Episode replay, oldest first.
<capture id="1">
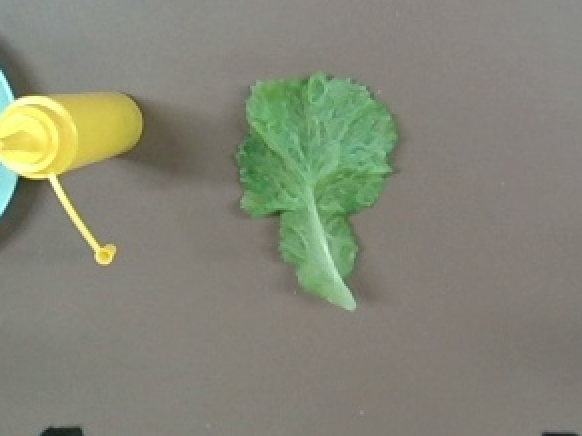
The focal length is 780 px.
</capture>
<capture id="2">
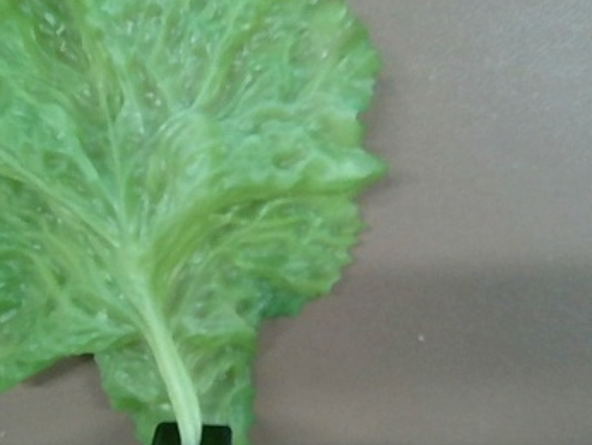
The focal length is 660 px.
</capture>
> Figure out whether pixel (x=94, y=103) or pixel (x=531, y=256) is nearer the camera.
Pixel (x=94, y=103).
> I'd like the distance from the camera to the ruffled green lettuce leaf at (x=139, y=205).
14.7 cm.
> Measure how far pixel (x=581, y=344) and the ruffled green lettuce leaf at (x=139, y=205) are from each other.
12.0 cm.
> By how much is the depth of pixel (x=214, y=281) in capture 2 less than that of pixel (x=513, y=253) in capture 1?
41.9 cm.
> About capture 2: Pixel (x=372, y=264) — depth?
17.2 cm.
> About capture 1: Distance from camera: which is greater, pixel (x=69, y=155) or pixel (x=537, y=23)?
Pixel (x=537, y=23).
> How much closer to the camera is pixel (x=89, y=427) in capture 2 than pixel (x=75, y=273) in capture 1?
45.0 cm.
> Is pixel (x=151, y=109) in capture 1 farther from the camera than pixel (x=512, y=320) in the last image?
Yes.
